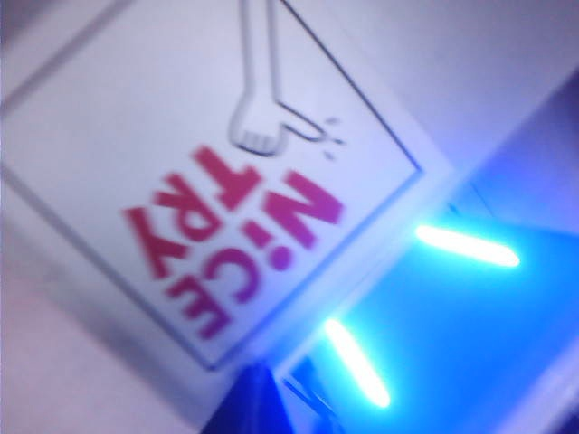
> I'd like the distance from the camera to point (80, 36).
The depth at point (80, 36) is 12 centimetres.
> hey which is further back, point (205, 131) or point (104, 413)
Of the pair point (205, 131) and point (104, 413), the one farther out is point (104, 413).
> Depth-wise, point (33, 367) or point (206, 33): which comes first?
Between point (33, 367) and point (206, 33), the lens is nearest to point (206, 33).
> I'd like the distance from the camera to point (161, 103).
The distance from the camera to point (161, 103) comes out to 13 centimetres.
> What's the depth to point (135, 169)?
The distance from the camera to point (135, 169) comes out to 14 centimetres.
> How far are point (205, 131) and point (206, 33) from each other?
The direct distance between point (205, 131) and point (206, 33) works out to 3 centimetres.
